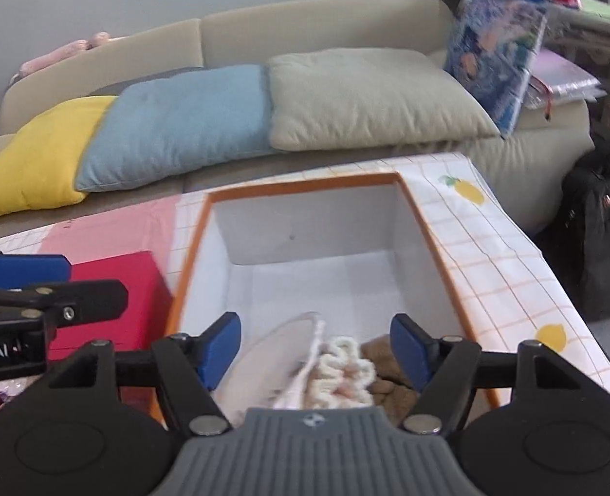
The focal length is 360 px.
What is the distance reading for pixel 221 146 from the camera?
64.1 centimetres

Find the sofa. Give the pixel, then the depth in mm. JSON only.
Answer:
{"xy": [323, 17], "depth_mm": 1116}

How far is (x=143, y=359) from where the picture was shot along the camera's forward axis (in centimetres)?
8.3

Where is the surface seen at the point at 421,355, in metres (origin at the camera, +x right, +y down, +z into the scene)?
(0.033, 0.031, 0.097)

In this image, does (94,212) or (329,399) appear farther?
(94,212)

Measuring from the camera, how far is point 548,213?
77.8 cm

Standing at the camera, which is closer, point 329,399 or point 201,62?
point 329,399

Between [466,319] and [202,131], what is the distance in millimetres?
568

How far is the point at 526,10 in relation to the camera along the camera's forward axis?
1.830ft

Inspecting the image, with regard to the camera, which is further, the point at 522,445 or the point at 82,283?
the point at 82,283

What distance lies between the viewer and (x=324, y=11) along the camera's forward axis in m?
1.111

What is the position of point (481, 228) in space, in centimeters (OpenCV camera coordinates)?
(24.9, -2.6, 47.5)

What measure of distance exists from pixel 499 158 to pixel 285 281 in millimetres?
579

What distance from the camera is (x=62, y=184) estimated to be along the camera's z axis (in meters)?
0.620

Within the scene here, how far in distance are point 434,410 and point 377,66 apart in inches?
31.93

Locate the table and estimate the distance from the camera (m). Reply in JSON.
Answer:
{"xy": [517, 256], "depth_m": 0.427}

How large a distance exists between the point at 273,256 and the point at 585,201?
67.6cm

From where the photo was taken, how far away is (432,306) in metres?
0.302

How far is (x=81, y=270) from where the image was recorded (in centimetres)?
30.9
